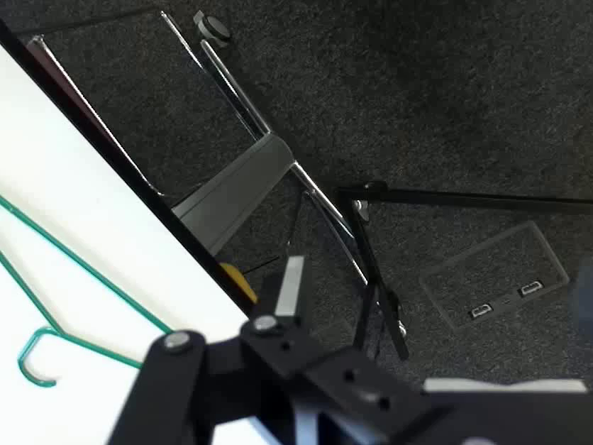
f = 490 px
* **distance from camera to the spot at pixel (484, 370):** 1.40 m
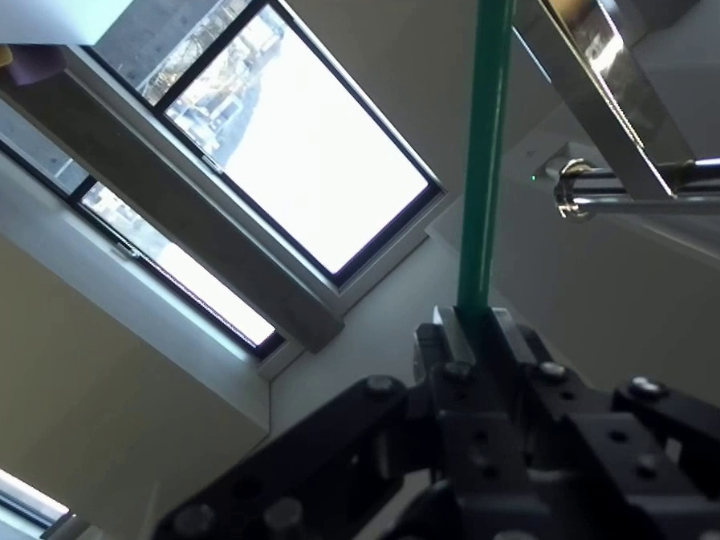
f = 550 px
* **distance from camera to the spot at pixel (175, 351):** 3.09 m
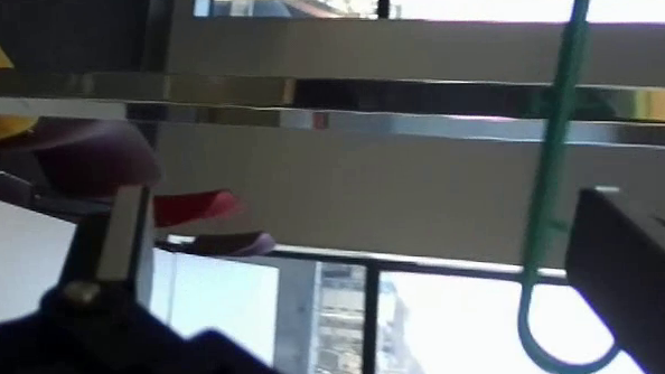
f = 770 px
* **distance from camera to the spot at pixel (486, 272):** 3.68 m
